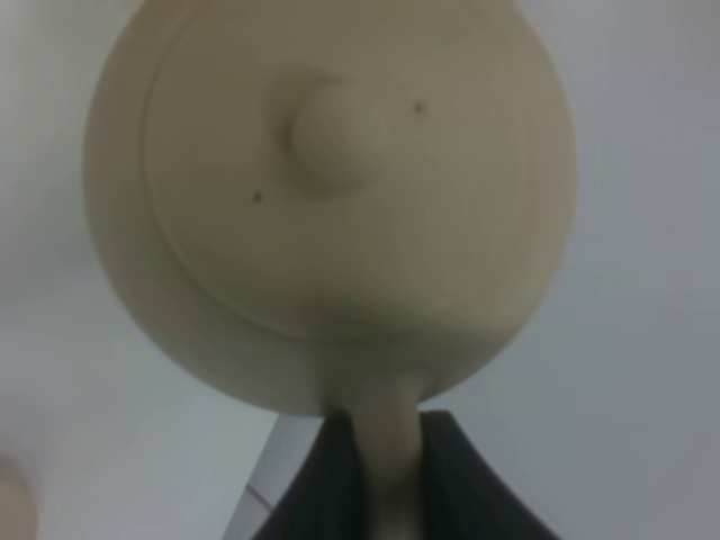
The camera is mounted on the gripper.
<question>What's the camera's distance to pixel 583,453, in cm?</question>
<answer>34.8cm.</answer>
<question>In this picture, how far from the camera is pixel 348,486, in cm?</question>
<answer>9.4cm.</answer>
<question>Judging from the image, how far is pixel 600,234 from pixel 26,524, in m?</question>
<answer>0.279m.</answer>
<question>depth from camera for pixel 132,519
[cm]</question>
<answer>31.2cm.</answer>
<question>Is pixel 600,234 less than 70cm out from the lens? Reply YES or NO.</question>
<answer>YES.</answer>
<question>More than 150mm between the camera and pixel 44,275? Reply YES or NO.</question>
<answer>YES.</answer>
